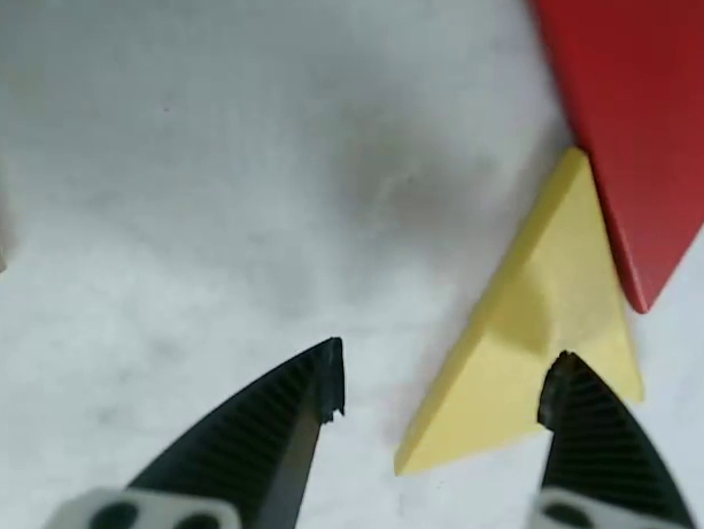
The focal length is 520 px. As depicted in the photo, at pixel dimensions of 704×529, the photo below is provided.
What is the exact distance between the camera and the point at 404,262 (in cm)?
13.7

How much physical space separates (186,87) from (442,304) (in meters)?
0.084

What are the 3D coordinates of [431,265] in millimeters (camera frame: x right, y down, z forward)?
(21, 0, 138)

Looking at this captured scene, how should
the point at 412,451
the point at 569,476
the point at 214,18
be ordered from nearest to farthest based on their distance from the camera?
the point at 569,476, the point at 214,18, the point at 412,451

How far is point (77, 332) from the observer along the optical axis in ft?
0.464

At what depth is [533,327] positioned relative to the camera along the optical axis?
14.7cm

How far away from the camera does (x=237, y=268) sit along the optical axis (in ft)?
0.445

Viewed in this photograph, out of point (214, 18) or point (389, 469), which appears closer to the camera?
point (214, 18)

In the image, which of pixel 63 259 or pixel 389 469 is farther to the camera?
pixel 389 469

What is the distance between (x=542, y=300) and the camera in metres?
0.143

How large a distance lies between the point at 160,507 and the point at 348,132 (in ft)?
0.278

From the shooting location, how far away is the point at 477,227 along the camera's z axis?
0.439 ft

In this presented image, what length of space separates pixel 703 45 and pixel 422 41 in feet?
0.217

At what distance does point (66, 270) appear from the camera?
13.3 cm

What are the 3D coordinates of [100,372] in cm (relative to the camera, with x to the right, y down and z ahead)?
(-7.0, 3.0, 14.7)

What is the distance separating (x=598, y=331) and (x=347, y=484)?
0.093 meters

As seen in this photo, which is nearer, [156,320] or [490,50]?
[490,50]

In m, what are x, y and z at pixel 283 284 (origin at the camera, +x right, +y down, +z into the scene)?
(-0.018, 0.005, 0.138)

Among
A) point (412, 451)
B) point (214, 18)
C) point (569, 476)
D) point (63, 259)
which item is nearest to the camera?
point (569, 476)

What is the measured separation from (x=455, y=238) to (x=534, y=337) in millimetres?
41

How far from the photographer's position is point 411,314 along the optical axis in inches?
5.68

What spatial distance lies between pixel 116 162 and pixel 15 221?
2.9cm

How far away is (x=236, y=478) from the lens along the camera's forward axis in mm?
83
